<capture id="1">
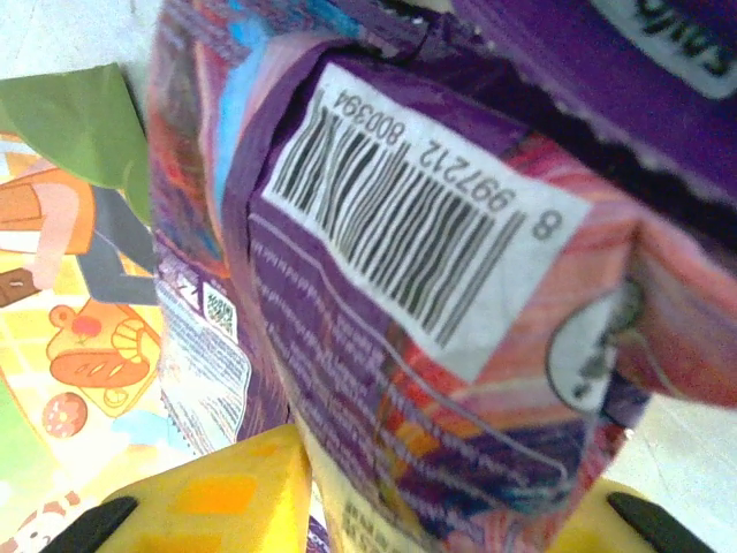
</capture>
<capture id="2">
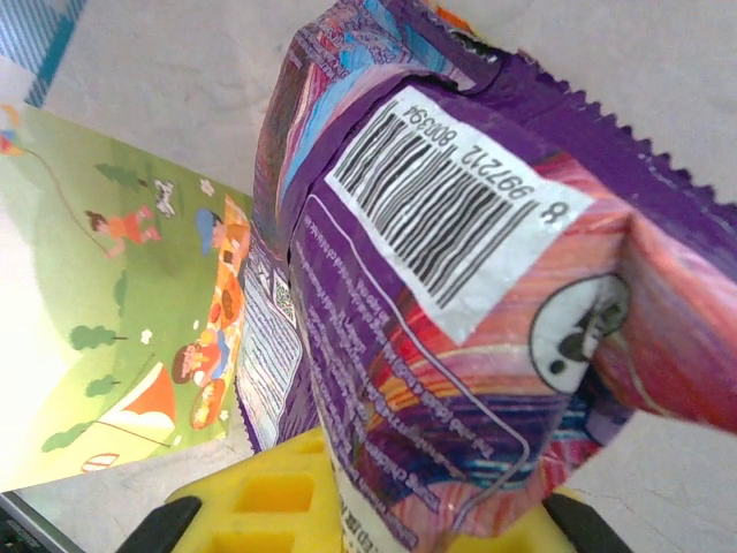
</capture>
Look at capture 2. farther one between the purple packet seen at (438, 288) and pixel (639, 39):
pixel (639, 39)
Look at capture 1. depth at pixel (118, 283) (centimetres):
15.6
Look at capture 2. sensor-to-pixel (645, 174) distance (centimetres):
5.2
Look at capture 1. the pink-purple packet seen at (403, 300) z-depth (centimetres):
5.4
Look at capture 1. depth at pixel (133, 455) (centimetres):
16.1
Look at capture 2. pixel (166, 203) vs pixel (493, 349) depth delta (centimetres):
24.5
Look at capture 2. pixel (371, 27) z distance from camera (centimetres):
8.6
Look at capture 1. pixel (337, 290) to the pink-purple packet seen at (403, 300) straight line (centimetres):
1.0
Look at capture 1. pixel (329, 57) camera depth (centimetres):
6.4
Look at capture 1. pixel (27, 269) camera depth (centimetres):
13.5
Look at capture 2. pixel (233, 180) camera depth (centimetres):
43.4
